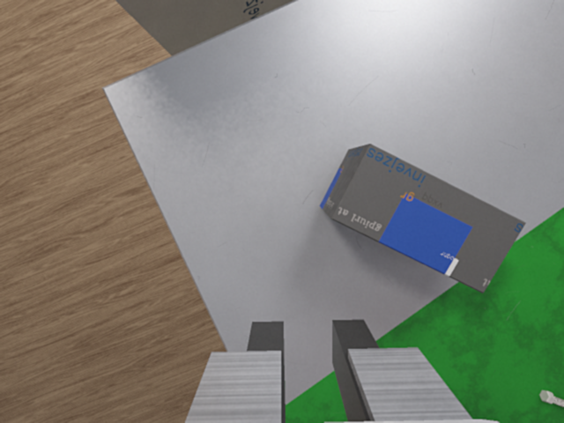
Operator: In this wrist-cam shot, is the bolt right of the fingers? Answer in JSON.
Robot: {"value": true}
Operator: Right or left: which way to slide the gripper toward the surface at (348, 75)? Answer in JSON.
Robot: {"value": "right"}
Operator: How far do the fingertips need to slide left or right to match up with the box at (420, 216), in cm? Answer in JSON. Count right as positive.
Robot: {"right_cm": 6.5}
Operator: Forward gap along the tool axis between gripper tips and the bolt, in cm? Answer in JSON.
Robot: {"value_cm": 9.8}
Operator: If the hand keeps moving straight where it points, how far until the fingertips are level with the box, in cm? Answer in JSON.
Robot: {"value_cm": 4.5}
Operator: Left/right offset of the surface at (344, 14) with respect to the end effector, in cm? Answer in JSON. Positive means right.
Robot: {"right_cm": 3.2}
